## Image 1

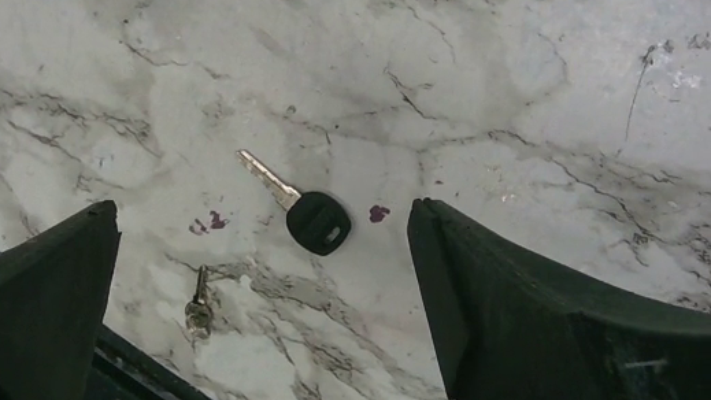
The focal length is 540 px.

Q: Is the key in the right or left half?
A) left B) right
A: A
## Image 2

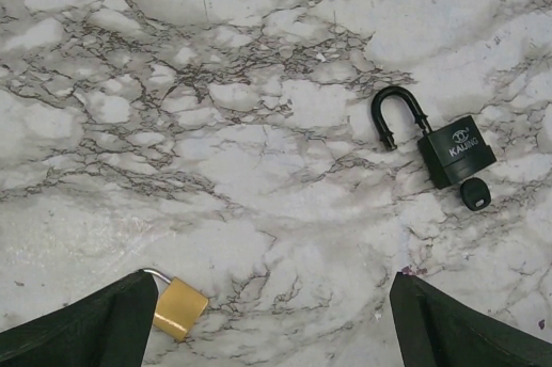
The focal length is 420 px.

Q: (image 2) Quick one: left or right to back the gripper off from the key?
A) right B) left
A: B
